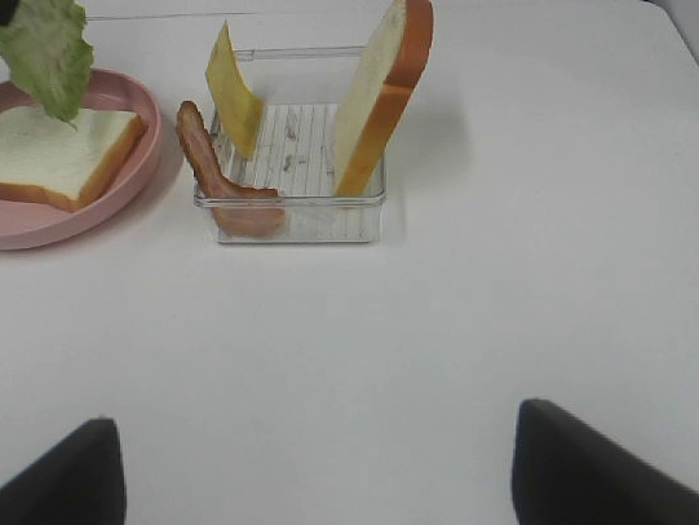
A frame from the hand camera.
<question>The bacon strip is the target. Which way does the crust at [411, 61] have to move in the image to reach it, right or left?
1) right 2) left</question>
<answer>2</answer>
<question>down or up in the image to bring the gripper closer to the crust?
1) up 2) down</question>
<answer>1</answer>
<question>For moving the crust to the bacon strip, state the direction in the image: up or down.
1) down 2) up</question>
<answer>1</answer>
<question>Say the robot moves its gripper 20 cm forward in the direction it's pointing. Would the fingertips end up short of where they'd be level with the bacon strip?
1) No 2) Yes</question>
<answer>2</answer>
